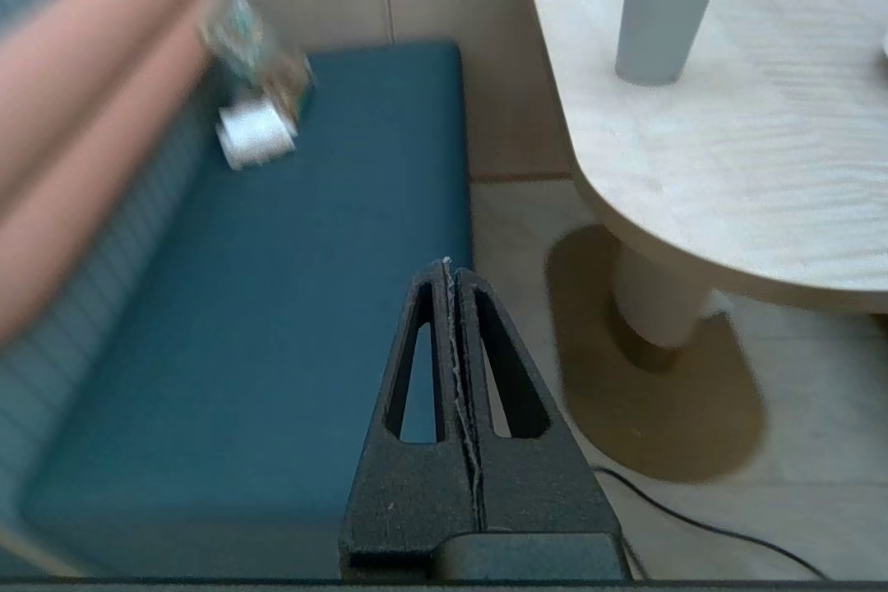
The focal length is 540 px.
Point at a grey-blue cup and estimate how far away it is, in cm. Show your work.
Pixel: (664, 27)
Endpoints: (619, 36), (691, 44)
Size in the image = √((691 − 619)² + (44 − 36)²) = 72 px
True size ≈ 6.1 cm
Distance from the camera = focal length × true size / size in the image = 540 × 6.1 / 72 = 45.8 cm
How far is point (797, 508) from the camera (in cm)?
84.2
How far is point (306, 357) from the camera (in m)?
0.66
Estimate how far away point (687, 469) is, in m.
0.90
